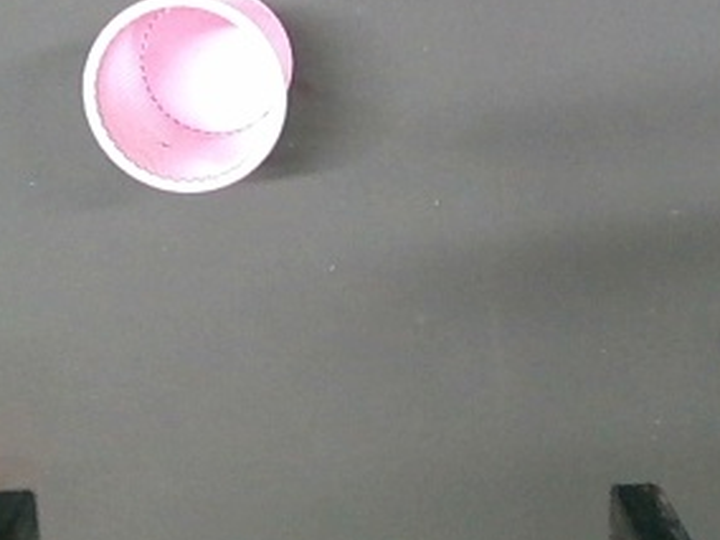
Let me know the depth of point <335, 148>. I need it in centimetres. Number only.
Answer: 54.5
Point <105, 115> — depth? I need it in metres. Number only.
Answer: 0.450
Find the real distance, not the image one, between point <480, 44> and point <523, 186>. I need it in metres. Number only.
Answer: 0.085
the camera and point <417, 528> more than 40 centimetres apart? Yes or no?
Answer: Yes
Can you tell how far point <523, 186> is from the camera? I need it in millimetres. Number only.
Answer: 552
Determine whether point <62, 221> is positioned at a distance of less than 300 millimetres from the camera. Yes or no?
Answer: No
